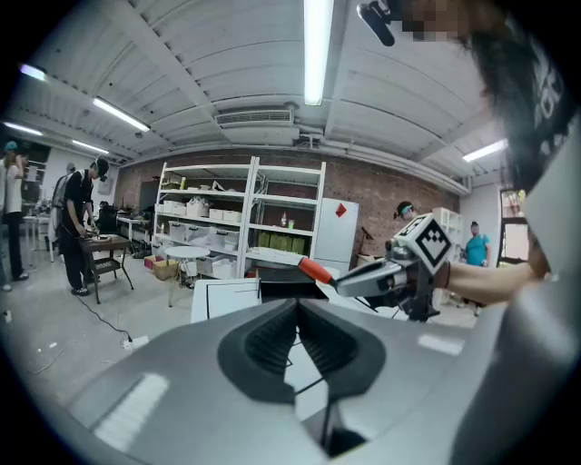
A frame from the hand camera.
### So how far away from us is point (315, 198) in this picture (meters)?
approximately 2.506 meters

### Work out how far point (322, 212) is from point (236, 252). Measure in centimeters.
approximately 137.5 centimeters

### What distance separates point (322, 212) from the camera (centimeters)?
approximately 188.1 centimeters

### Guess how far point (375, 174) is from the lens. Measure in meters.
approximately 2.408 meters

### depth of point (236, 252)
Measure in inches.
approximately 75.2 inches

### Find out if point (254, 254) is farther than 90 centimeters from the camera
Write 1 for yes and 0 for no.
1

